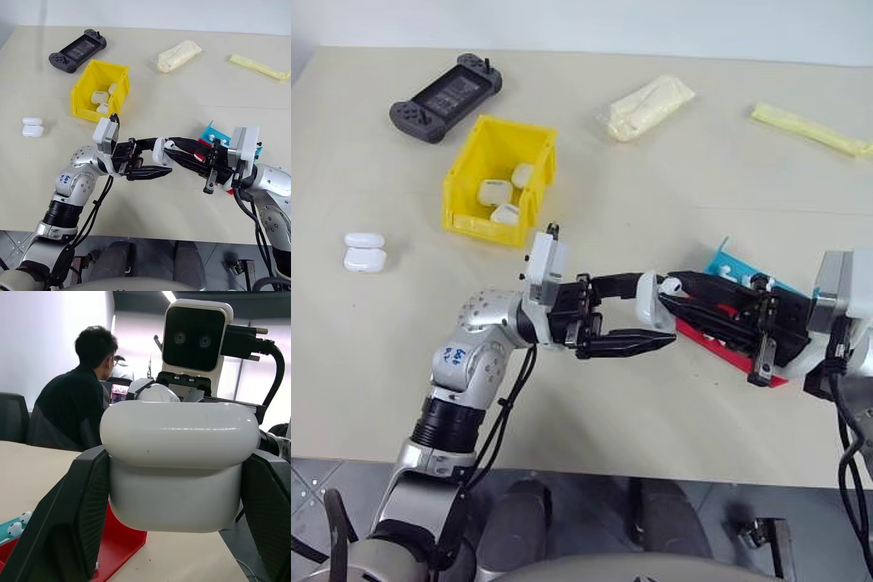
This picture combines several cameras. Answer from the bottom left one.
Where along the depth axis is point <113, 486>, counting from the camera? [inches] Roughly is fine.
3 in.
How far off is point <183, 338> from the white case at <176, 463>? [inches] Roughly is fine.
5 in.
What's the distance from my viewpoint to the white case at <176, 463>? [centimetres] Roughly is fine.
8 cm.
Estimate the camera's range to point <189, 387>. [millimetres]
168 mm.
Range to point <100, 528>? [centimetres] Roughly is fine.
8 cm.
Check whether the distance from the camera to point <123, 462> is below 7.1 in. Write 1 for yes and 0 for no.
1
